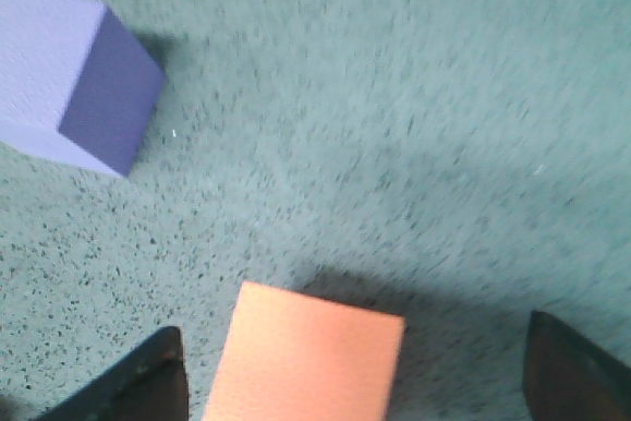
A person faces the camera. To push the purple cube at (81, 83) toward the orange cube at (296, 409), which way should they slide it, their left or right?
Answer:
left
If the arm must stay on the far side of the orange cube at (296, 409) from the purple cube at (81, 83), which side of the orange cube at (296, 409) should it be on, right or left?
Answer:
right
